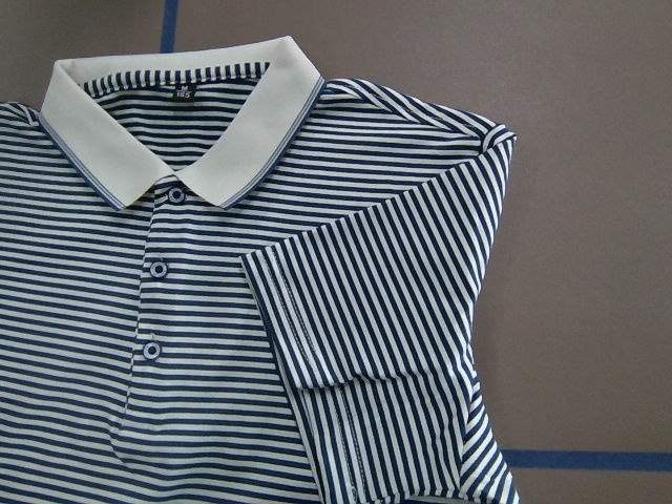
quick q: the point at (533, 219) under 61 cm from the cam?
yes
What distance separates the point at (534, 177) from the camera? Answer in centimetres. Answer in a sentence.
Seen from the camera, the point at (534, 177) lies at a depth of 30.4 cm.
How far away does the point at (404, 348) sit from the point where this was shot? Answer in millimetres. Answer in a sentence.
From the lens, the point at (404, 348) is about 280 mm away.
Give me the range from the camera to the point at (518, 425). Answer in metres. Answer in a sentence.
The distance from the camera to the point at (518, 425) is 0.276 m.
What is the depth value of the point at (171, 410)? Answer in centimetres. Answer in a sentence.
The camera is separated from the point at (171, 410) by 28.8 cm.
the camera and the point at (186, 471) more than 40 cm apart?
no
